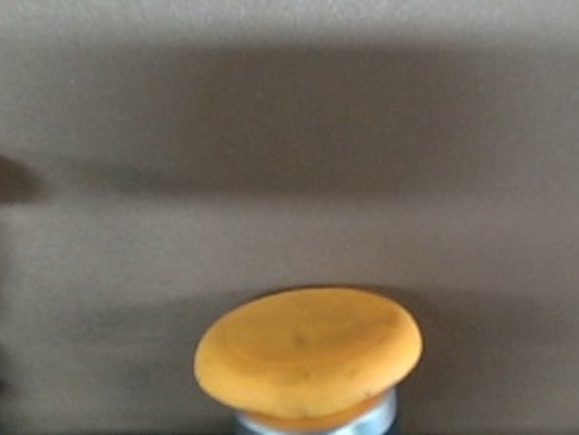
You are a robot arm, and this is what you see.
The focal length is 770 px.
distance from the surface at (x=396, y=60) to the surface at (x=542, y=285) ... 5.2 centimeters
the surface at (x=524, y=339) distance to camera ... 14.9 centimeters
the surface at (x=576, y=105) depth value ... 13.6 centimeters
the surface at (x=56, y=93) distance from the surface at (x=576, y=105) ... 9.5 centimeters
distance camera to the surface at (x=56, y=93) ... 14.3 centimeters
